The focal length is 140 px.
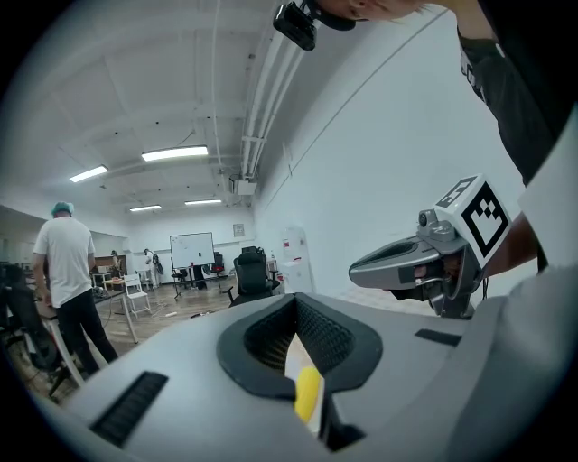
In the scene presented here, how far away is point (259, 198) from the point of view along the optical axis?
12.855 feet

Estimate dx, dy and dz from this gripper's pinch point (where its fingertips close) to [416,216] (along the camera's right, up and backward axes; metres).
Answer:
(0.718, 0.127, -0.504)

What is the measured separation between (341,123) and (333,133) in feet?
0.411

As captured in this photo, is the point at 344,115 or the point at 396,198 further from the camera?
the point at 344,115

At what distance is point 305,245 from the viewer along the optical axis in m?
1.792

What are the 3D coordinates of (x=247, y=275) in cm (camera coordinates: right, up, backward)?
(-64.5, -71.3, -195.1)

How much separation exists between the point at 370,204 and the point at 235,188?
3.689 metres

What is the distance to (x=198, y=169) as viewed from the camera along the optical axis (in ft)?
10.171

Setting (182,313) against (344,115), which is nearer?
(344,115)

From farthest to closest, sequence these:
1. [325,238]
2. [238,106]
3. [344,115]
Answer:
[238,106] > [325,238] > [344,115]

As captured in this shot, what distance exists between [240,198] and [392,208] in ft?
15.162

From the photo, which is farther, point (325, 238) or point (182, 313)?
point (182, 313)

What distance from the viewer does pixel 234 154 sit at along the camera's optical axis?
2.979 m

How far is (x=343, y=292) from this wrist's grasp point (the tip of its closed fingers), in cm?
81.5

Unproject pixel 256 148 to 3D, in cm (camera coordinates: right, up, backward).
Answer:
(-58.6, 137.6, -208.7)

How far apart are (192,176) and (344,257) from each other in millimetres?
4321

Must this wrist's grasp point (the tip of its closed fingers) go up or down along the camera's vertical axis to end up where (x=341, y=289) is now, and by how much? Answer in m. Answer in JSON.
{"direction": "down", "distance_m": 0.542}

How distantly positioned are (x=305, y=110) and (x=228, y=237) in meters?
4.416

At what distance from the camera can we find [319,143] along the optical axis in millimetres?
1301

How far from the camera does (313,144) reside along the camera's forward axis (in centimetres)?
138.8

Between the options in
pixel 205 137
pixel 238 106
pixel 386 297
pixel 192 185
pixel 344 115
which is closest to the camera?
pixel 386 297

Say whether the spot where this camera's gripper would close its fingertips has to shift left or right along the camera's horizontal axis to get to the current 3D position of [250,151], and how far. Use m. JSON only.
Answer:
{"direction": "left", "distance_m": 0.813}

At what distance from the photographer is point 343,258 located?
3.881 feet

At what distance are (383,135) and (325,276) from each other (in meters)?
1.413

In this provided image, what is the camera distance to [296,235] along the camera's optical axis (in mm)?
1782

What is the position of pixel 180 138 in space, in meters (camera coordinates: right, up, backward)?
(-2.286, 1.880, -2.043)

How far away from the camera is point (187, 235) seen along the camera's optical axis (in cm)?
330.4
